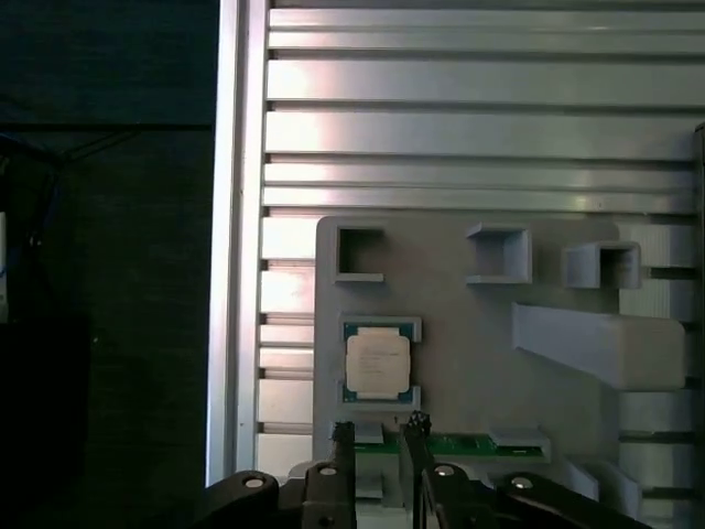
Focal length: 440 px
less depth (the point at (91, 161) vs the cpu at (377, 365)): The cpu at (377, 365)
the fixture block at (463, 332) range from camera: 31.2 cm
the fixture block at (463, 332) distance from the cpu at (377, 365): 6.7 cm
the point at (642, 451) camera depth: 31.3 cm
depth diff the point at (137, 137) - the point at (365, 107): 85.3 cm
the point at (453, 206) distance from viewpoint: 32.1 cm
the point at (642, 405) z distance from camera: 31.4 cm
